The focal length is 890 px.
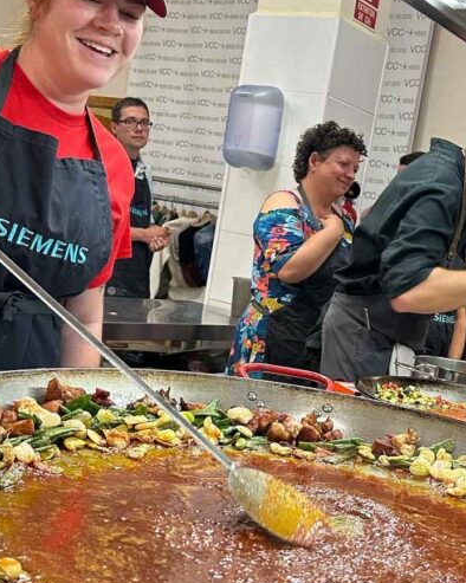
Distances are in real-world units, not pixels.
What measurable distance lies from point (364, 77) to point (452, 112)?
48.9 inches

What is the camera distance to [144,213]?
607 centimetres

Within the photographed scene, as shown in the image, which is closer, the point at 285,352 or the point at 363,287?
the point at 363,287

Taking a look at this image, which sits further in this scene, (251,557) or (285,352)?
(285,352)

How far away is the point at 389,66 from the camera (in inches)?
277

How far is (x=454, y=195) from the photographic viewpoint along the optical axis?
2560 mm

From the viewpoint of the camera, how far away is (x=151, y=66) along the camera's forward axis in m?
8.37

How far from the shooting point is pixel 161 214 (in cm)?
787

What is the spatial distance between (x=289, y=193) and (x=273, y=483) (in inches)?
108

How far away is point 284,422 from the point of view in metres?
1.65

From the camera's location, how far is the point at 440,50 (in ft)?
22.7

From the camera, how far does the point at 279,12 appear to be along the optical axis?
19.5ft

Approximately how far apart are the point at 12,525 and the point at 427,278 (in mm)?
1587

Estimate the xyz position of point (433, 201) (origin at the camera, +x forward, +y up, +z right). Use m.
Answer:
(2.54, 0.26, 0.58)

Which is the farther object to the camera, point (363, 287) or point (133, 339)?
point (133, 339)

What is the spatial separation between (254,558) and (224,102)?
706cm

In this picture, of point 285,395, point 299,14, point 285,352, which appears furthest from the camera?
point 299,14

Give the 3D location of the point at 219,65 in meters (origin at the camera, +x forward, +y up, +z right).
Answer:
(7.87, 1.98, -0.11)

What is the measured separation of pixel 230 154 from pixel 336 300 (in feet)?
10.1

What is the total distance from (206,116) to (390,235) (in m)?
5.41

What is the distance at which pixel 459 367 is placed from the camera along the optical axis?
2.50 metres

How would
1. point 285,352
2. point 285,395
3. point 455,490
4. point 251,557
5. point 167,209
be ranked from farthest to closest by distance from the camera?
point 167,209, point 285,352, point 285,395, point 455,490, point 251,557

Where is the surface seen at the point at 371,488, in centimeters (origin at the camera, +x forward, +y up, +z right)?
(146, -33, 23)
